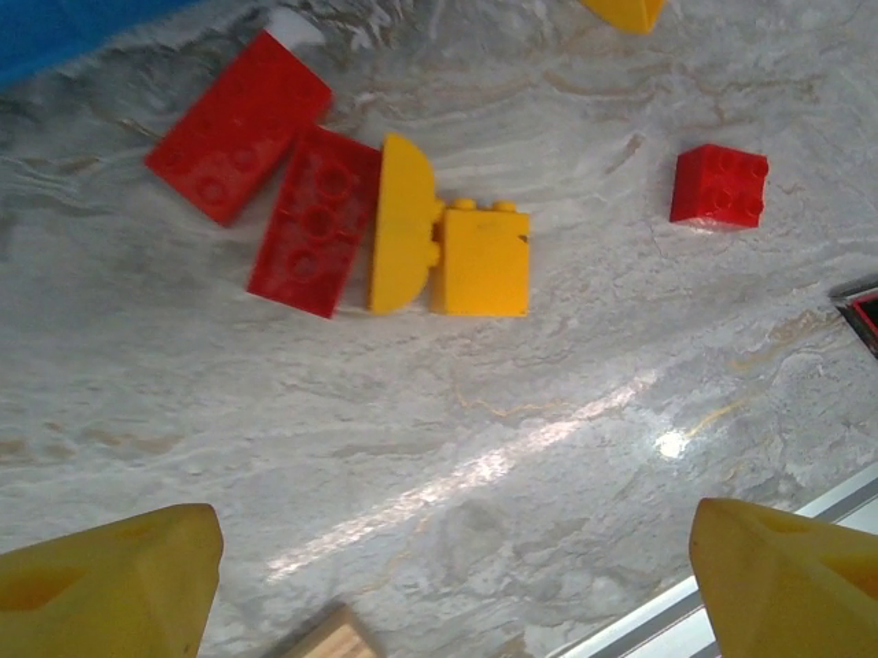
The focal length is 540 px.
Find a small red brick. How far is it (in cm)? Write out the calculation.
Position in the image: (718, 187)
Endpoints: (675, 181), (763, 192)
Apparent size = sqrt((763 - 675)^2 + (192 - 181)^2) = 89 px
Actual size: about 3.7 cm
Distance = focal length * actual size / apparent size = 540 * 3.7 / 89 = 22.4 cm
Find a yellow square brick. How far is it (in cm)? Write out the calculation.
Position in the image: (480, 261)
Endpoints: (479, 316), (481, 209)
Apparent size = sqrt((481 - 479)^2 + (316 - 209)^2) = 107 px
Actual size: about 3.9 cm
Distance = focal length * actual size / apparent size = 540 * 3.9 / 107 = 19.7 cm
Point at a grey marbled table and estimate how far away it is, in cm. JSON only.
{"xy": [413, 439], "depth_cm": 22.7}
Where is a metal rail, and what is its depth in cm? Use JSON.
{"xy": [645, 634], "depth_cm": 25.6}
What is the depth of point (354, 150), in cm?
19.5
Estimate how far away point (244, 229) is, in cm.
20.8
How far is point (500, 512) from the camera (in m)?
0.237
